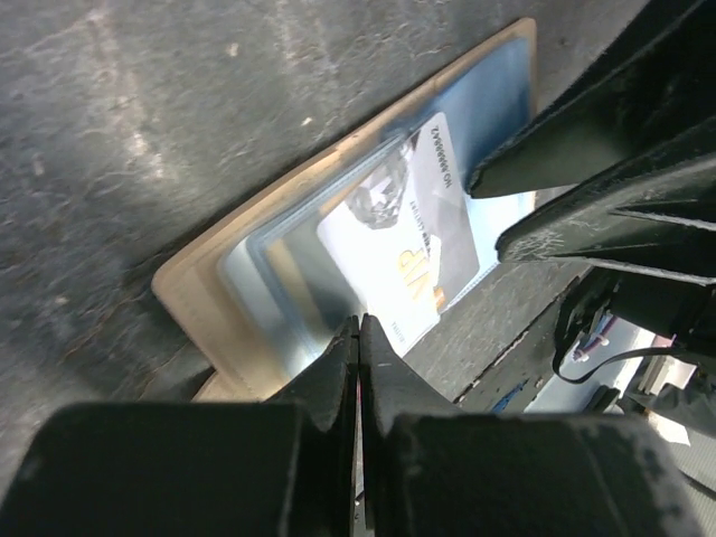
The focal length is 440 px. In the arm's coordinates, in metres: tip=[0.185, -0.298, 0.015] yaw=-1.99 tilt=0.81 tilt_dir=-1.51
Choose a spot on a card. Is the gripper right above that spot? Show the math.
Card: pixel (398, 241)
Spot straight below the gripper: (338, 314)
Error right in the image: about 0.019 m
Error up in the image: about 0.025 m
Image right, in the arm's axes = (cos(yaw), sin(yaw)) = (cos(-1.99), sin(-1.99)) = (-0.407, -0.913)
Image up, in the arm's axes = (-sin(yaw), cos(yaw)) = (0.913, -0.407)
Move = error right * image right + error up * image up = 0.019 * (-0.407, -0.913) + 0.025 * (0.913, -0.407) = (0.015, -0.028) m
New position = tip + move = (0.185, -0.298) + (0.015, -0.028) = (0.200, -0.326) m
Distance to move = sqrt(0.015^2 + (-0.028)^2) = 0.032 m
Lined up (within 0.02 m)? 0.032 >= 0.02, so no
